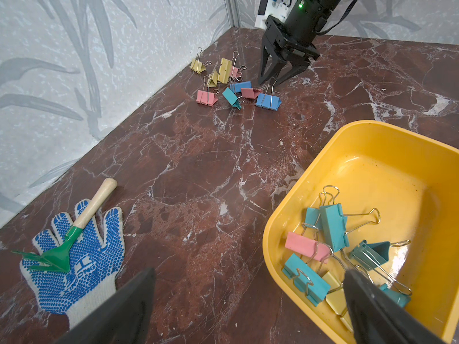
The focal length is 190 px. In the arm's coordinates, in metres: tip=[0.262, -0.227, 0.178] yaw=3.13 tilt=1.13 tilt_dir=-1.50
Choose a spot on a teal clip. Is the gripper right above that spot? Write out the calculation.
Teal clip: at (309, 282)
Where the gripper would land: (272, 307)
Offset right in the image: about 0.044 m
Offset up in the image: about 0.020 m
Image right, in the arm's axes = (cos(yaw), sin(yaw)) = (cos(3.13), sin(3.13)) = (-1.000, 0.012)
Image up, in the arm's axes = (-sin(yaw), cos(yaw)) = (-0.012, -1.000)
Move = offset right * image right + offset up * image up = 0.044 * (-1.000, 0.012) + 0.020 * (-0.012, -1.000) = (-0.044, -0.019) m
New position = tip + move = (0.262, -0.227) + (-0.044, -0.019) = (0.218, -0.246) m
Distance to move = sqrt((-0.044)^2 + (-0.019)^2) = 0.048 m
Lined up (within 0.02 m)? 0.048 >= 0.02, so no
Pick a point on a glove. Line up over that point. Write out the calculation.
Glove: at (73, 293)
Where the gripper would land: (272, 307)
Offset right in the image: about -0.274 m
Offset up in the image: about 0.018 m
Image right, in the arm's axes = (cos(yaw), sin(yaw)) = (cos(3.13), sin(3.13)) = (-1.000, 0.012)
Image up, in the arm's axes = (-sin(yaw), cos(yaw)) = (-0.012, -1.000)
Move = offset right * image right + offset up * image up = -0.274 * (-1.000, 0.012) + 0.018 * (-0.012, -1.000) = (0.274, -0.021) m
New position = tip + move = (0.262, -0.227) + (0.274, -0.021) = (0.536, -0.248) m
Distance to move = sqrt(0.274^2 + (-0.021)^2) = 0.275 m
Lined up before moving (within 0.02 m)? 0.275 >= 0.02, so no
